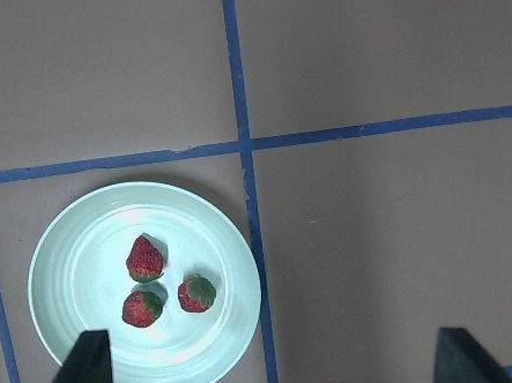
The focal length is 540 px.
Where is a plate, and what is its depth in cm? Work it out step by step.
Location: (75, 271)
Endpoints: (46, 230), (245, 351)
Size in pixels = √((245 - 46)² + (351 - 230)²) = 233 px
Physical size ≈ 20.0 cm
Distance = focal length × physical size / size in pixels = 540 × 20.0 / 233 = 46.4 cm
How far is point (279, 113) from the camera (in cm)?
45.4
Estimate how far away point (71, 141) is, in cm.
46.0
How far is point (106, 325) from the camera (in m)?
0.488
